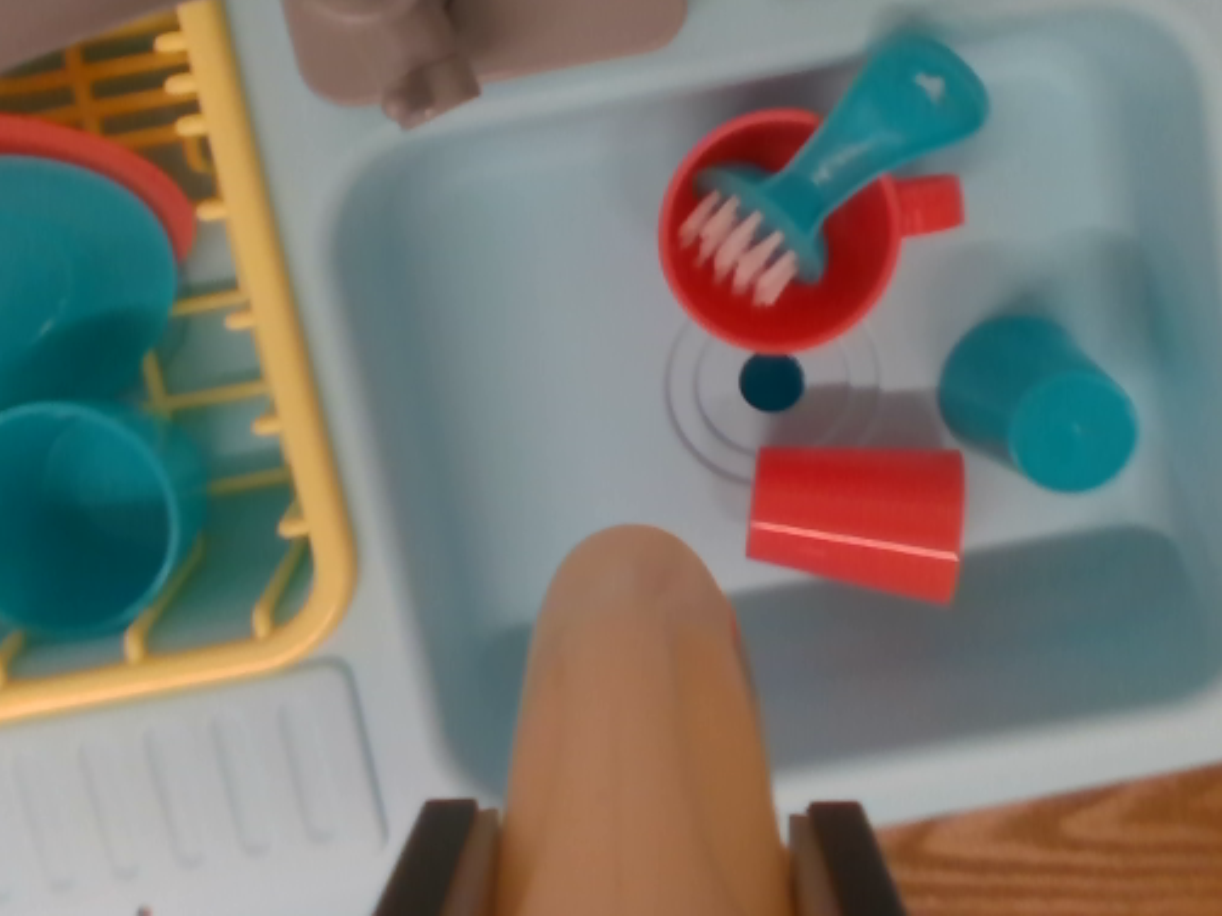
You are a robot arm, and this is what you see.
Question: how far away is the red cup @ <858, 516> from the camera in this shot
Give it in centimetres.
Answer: 37.8 cm

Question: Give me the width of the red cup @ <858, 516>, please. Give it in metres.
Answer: 0.034 m

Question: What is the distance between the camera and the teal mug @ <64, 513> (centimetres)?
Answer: 39.6 cm

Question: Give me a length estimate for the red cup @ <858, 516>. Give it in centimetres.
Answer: 5.3 cm

